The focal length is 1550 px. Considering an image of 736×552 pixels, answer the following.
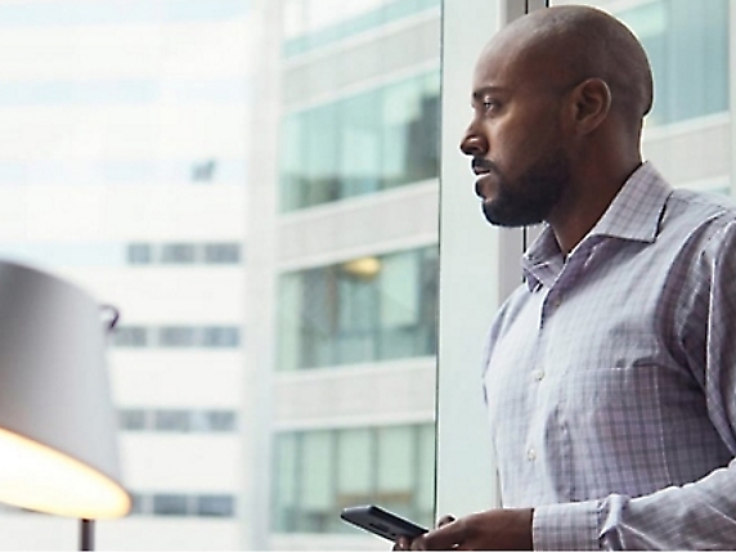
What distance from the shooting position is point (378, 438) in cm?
270

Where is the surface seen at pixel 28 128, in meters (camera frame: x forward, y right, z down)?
(2.38, -0.52, -0.23)

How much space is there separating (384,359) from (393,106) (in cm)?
45

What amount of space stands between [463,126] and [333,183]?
24 centimetres

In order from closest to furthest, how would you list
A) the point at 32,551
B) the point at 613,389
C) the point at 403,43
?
the point at 613,389, the point at 32,551, the point at 403,43

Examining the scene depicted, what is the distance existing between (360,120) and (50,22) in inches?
23.0

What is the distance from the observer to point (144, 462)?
2496 mm

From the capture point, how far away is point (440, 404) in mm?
2660

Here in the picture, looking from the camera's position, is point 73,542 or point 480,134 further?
point 73,542

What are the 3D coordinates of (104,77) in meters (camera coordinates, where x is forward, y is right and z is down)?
(2.46, -0.42, -0.32)

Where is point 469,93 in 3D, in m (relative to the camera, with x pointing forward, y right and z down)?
(2.68, 0.17, -0.31)

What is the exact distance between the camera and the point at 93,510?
64.1 inches

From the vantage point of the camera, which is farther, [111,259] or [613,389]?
[111,259]

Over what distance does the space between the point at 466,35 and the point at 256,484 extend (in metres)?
0.85

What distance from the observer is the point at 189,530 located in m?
2.50

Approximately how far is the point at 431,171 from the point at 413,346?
0.31m

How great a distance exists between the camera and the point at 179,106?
2538 millimetres

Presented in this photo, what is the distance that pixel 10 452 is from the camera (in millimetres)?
1641

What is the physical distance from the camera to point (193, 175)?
99.9 inches

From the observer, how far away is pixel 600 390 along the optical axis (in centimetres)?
171

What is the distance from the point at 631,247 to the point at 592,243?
0.05 metres

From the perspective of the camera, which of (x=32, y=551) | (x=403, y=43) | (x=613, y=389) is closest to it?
(x=613, y=389)

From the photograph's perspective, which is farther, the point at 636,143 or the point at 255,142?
the point at 255,142
